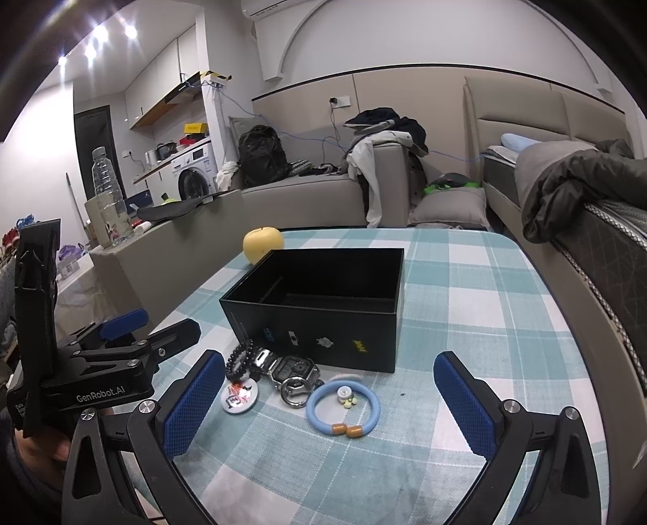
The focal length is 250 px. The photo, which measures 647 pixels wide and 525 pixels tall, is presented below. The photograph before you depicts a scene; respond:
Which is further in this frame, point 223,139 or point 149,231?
point 223,139

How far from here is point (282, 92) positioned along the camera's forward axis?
1.748 metres

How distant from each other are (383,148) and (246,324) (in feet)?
4.059

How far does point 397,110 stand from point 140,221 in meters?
1.895

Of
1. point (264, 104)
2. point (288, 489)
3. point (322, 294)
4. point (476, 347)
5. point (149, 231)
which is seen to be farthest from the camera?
point (264, 104)

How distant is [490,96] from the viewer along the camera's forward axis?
1145mm

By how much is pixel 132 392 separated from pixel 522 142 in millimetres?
1798

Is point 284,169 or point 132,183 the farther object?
point 132,183

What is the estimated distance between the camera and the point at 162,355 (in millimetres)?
119

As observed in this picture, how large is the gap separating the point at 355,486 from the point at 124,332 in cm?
23.8

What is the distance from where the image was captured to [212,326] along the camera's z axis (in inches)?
12.55

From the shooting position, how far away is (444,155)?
160.4 cm

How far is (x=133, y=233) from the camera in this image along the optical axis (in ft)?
1.314

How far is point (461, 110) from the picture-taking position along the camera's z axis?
53.63 inches

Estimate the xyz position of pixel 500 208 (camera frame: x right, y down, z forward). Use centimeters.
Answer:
(92.4, -38.9, 109.5)

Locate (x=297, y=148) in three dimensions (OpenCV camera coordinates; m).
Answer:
(-0.276, -1.072, 1.816)

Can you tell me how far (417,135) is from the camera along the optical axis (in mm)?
1226
